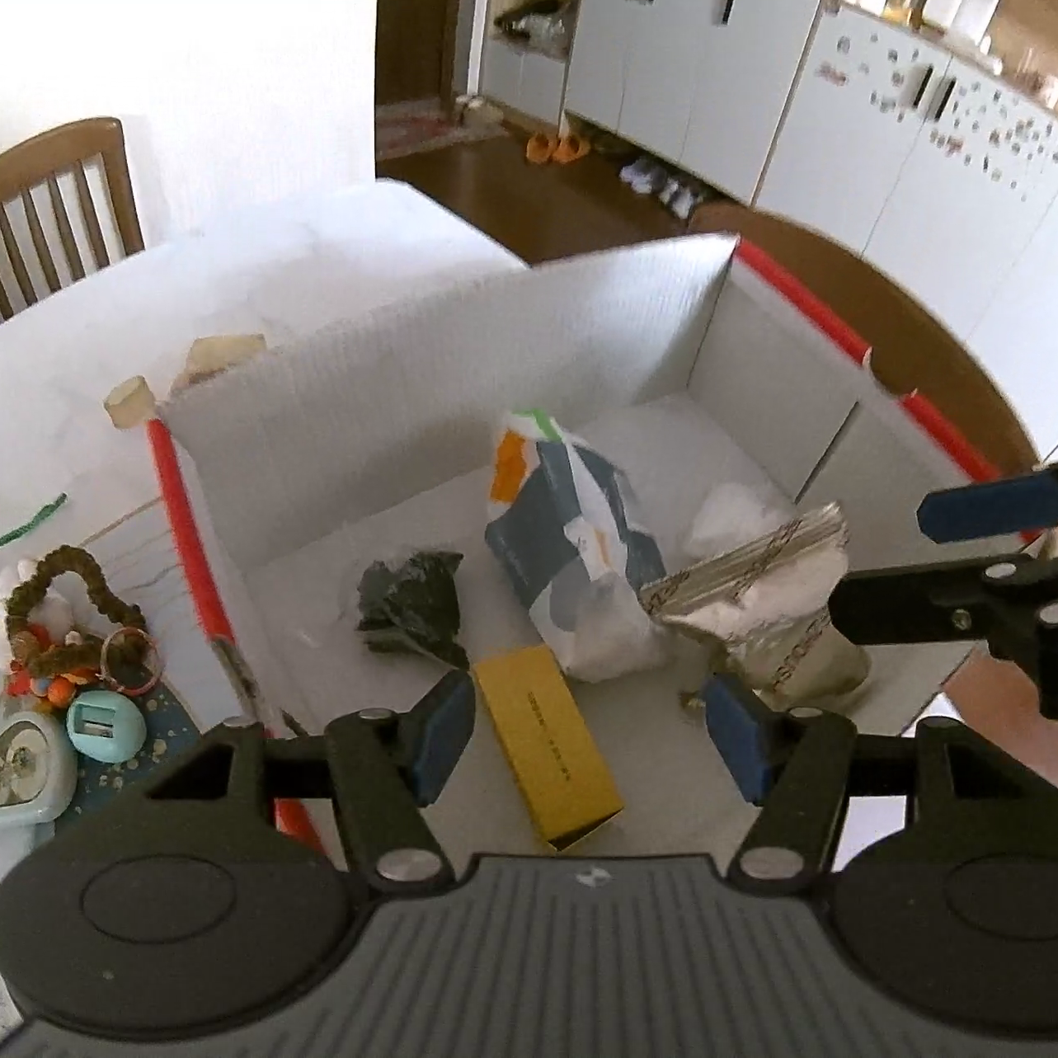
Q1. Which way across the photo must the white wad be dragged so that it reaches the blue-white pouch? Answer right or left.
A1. left

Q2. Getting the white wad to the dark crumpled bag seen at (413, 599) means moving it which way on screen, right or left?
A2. left

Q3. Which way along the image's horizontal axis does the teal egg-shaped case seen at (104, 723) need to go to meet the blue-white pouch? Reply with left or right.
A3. right

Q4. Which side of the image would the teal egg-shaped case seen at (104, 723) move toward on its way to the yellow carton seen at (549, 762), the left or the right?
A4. right

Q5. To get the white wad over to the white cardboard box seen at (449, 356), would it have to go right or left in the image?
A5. left

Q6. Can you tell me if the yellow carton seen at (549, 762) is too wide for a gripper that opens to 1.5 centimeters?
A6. yes

